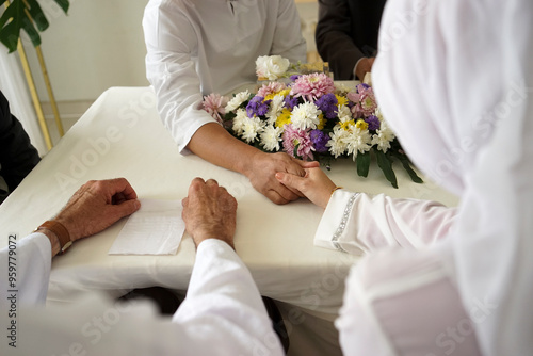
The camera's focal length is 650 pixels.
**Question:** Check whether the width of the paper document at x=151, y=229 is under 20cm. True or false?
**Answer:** true

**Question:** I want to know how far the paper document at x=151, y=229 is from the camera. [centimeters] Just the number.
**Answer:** 120.3

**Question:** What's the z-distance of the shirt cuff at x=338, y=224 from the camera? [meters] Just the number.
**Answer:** 1.149

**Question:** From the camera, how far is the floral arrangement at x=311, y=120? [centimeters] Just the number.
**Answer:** 130.3

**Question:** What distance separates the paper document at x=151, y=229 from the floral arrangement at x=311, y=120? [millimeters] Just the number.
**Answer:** 383

